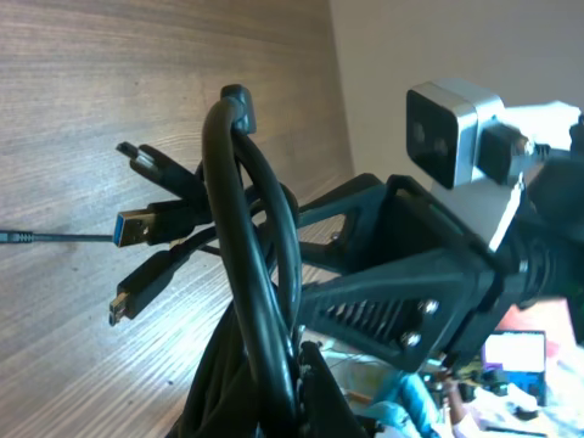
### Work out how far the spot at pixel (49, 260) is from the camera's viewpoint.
29.4 cm.

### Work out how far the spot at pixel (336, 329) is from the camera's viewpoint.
17.7 cm.

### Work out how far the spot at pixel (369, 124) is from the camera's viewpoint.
85.8 cm.

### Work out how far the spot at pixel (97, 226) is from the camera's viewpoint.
33.1 cm.

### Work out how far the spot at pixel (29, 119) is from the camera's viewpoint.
28.4 cm.

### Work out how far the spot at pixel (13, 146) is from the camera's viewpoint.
27.5 cm.

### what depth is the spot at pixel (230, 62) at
50.2 cm.

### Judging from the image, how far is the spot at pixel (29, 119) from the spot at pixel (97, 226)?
9.6 cm.

